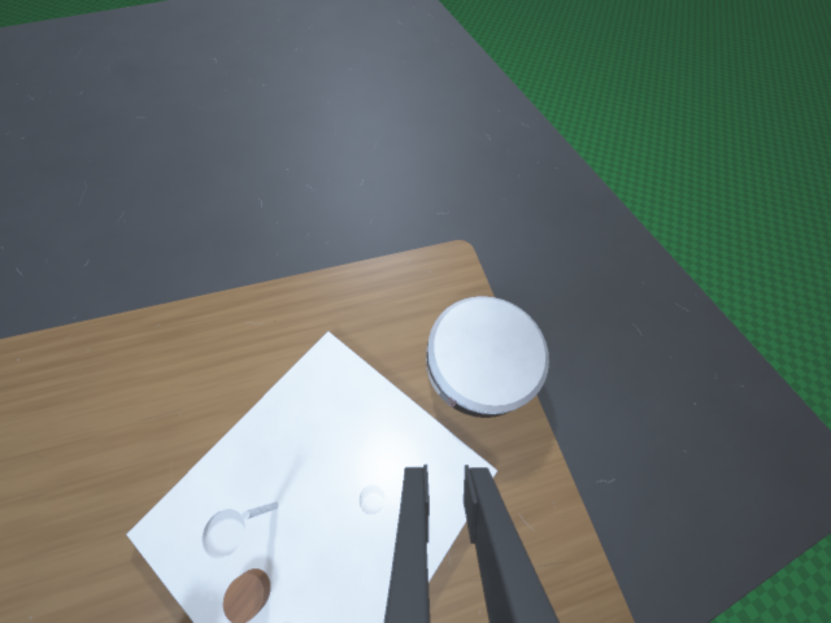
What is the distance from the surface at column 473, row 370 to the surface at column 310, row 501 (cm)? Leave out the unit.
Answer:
13
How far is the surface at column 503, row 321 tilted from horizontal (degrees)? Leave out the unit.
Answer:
0
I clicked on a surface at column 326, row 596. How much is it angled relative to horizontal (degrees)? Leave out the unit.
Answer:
0
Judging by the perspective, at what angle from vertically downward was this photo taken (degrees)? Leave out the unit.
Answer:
25
